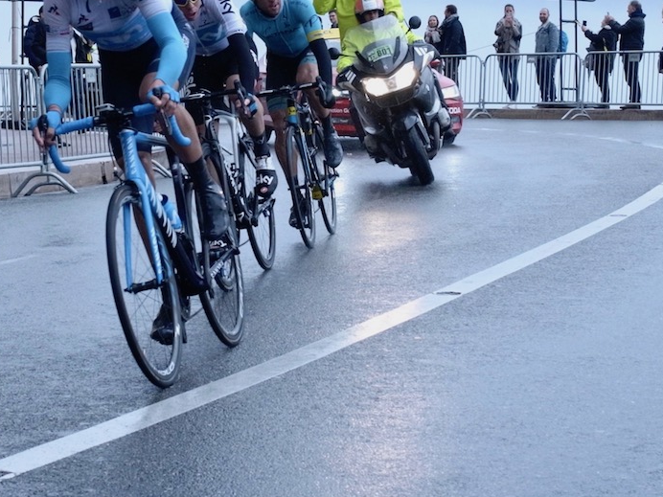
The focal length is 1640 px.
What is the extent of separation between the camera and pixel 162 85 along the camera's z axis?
629 cm

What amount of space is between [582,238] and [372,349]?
3.81 meters

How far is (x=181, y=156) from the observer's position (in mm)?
6946

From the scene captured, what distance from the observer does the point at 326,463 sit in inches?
203

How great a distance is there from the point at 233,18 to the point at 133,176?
3.40 m

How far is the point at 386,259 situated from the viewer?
9.78 m

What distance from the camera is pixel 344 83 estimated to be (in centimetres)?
1448

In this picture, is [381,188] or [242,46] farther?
[381,188]

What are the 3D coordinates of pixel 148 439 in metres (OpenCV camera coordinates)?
(-0.61, 0.63, 5.46)

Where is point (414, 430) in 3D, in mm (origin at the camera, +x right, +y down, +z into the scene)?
(275, 607, 5557)

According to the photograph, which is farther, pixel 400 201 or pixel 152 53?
pixel 400 201

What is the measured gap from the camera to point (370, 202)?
526 inches

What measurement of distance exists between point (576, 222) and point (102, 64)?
485 cm

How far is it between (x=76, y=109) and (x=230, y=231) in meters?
10.4

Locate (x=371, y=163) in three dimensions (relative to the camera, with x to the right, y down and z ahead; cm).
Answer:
(43, -93, 1792)

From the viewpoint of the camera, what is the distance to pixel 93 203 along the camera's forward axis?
14.4m

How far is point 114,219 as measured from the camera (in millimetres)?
6144

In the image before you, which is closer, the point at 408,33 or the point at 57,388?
the point at 57,388

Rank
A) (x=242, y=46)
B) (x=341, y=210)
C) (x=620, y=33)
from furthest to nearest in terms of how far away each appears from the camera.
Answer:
(x=620, y=33)
(x=341, y=210)
(x=242, y=46)

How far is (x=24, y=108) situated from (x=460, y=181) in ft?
15.1

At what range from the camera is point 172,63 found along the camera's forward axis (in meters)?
6.55

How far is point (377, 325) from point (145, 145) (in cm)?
156

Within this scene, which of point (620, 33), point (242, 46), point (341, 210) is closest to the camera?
point (242, 46)
